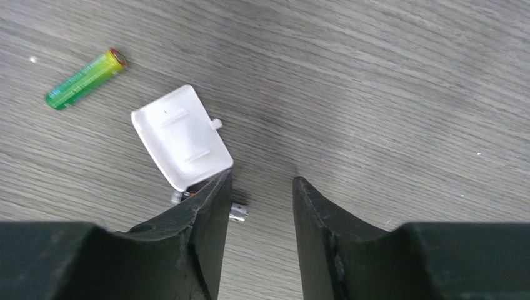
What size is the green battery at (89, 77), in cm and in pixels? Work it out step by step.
True size ≈ 4.4 cm
Edge pixels: (50, 106), (122, 55)
Apparent size = √((122 - 50)² + (106 - 55)²) = 88 px
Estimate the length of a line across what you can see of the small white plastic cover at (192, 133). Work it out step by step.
True size ≈ 4.1 cm
Edge pixels: (150, 155), (219, 120)
Apparent size = √((219 - 150)² + (155 - 120)²) = 77 px
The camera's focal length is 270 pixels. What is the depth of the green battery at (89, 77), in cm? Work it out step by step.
Distance = focal length × true size / apparent size = 270 × 4.4 / 88 = 13.5 cm
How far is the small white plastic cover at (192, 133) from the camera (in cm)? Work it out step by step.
Distance = focal length × true size / apparent size = 270 × 4.1 / 77 = 14.4 cm
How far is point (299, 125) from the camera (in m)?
0.145
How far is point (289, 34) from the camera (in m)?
0.132
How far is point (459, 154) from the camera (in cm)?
15.0
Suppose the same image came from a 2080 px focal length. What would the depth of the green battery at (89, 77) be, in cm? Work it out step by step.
Distance = focal length × true size / apparent size = 2080 × 4.4 / 88 = 104.0 cm
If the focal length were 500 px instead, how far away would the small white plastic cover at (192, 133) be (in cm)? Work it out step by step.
Distance = focal length × true size / apparent size = 500 × 4.1 / 77 = 26.6 cm
